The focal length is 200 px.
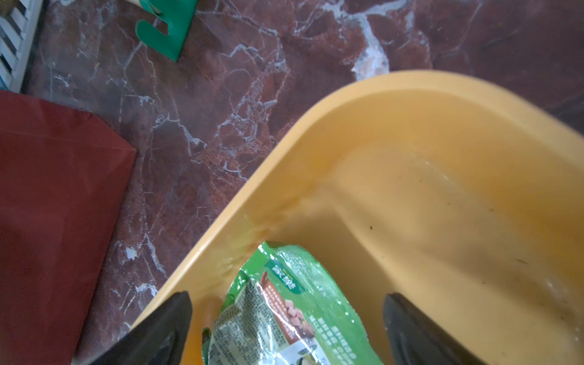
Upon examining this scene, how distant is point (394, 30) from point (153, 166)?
0.789 ft

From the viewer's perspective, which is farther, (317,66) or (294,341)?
(317,66)

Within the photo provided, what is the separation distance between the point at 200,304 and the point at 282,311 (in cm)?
7.3

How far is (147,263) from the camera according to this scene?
0.23m

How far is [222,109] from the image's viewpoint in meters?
0.18

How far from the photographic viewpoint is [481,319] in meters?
0.11

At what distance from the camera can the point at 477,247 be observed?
0.347ft

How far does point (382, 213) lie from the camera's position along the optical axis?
12.4 centimetres

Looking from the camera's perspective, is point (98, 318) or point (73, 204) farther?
point (98, 318)

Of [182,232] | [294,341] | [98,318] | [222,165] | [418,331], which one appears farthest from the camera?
[98,318]

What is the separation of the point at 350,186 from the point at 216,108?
0.439 feet

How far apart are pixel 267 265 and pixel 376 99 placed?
10.2 centimetres

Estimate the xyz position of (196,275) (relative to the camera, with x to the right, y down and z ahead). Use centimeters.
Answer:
(-5.1, 4.9, 11.9)

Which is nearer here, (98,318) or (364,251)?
(364,251)

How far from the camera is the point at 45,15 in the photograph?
33.2cm

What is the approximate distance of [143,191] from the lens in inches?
8.99

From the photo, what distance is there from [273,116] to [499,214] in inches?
5.69

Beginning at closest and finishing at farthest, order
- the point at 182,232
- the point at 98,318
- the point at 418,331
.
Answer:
1. the point at 418,331
2. the point at 182,232
3. the point at 98,318

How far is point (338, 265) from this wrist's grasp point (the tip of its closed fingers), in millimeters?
52

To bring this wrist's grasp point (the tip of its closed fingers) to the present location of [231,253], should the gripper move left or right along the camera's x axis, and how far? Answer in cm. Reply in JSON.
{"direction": "left", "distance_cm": 3.5}

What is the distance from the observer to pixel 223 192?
0.597 ft

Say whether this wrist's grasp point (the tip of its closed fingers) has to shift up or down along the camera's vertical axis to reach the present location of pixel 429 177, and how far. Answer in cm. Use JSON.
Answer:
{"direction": "up", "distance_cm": 5.4}

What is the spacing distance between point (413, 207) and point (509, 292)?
55 millimetres

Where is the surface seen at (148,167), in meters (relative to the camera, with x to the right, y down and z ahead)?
(-0.150, -0.017, 0.225)

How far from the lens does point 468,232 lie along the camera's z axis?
107 millimetres

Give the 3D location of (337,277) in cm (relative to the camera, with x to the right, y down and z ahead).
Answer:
(3.4, 5.8, 13.5)

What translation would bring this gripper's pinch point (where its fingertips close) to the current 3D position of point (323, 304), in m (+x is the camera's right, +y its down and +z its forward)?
(0.021, 0.012, 0.019)
